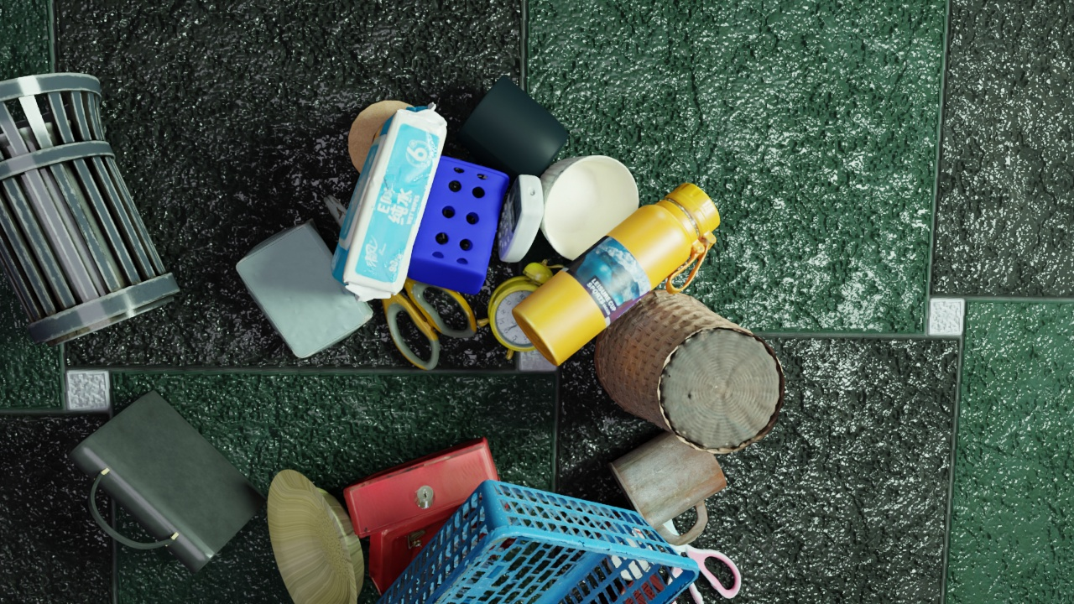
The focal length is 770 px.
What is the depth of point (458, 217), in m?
0.768
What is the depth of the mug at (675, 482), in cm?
87.3
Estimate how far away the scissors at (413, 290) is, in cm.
85.6
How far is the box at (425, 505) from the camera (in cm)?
83.1
